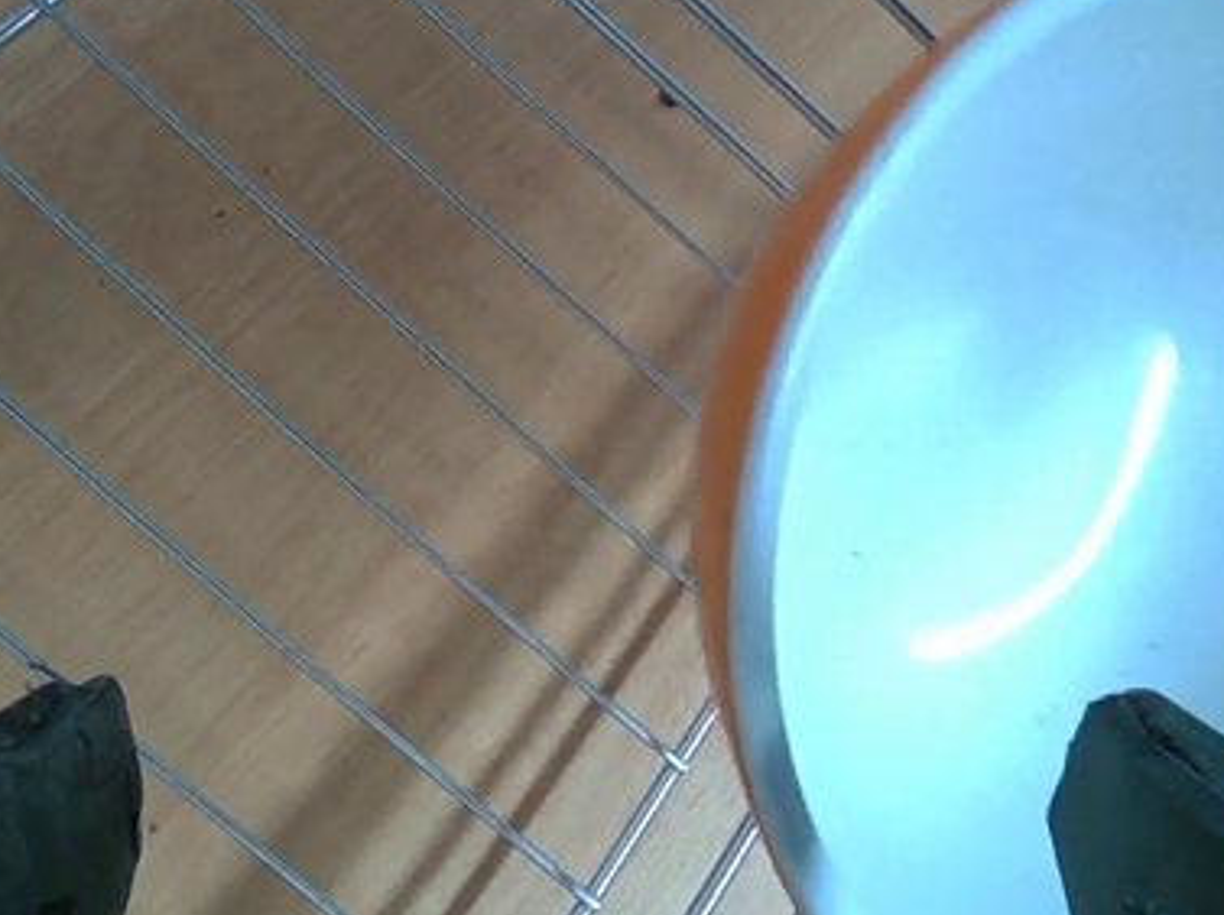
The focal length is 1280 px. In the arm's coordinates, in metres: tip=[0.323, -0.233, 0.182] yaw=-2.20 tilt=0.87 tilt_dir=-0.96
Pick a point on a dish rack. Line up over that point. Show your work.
Dish rack: at (189, 293)
Spot straight below the gripper: (285, 766)
Error right in the image ≈ -0.028 m
Error up in the image ≈ 0.093 m
Image right, in the arm's axes = (cos(yaw), sin(yaw)) = (cos(-2.20), sin(-2.20)) = (-0.589, -0.808)
Image up, in the arm's axes = (-sin(yaw), cos(yaw)) = (0.808, -0.589)
Move = error right * image right + error up * image up = -0.028 * (-0.589, -0.808) + 0.093 * (0.808, -0.589) = (0.092, -0.032) m
Target = tip + move = (0.323, -0.233) + (0.092, -0.032) = (0.415, -0.265) m
Length of the move = sqrt(0.092^2 + (-0.032)^2) = 0.097 m
Lined up to begin with (within 0.02 m)? 0.097 >= 0.02, so no
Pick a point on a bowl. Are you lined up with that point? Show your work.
Bowl: at (1170, 365)
Spot straight below the gripper: (285, 766)
Error right in the image ≈ 0.088 m
Error up in the image ≈ 0.049 m
Image right, in the arm's axes = (cos(yaw), sin(yaw)) = (cos(-2.20), sin(-2.20)) = (-0.589, -0.808)
Image up, in the arm's axes = (-sin(yaw), cos(yaw)) = (0.808, -0.589)
Move = error right * image right + error up * image up = 0.088 * (-0.589, -0.808) + 0.049 * (0.808, -0.589) = (-0.012, -0.100) m
Target = tip + move = (0.323, -0.233) + (-0.012, -0.100) = (0.311, -0.333) m
Length of the move = sqrt((-0.012)^2 + (-0.100)^2) = 0.101 m
Lined up (within 0.02 m)? 0.101 >= 0.02, so no
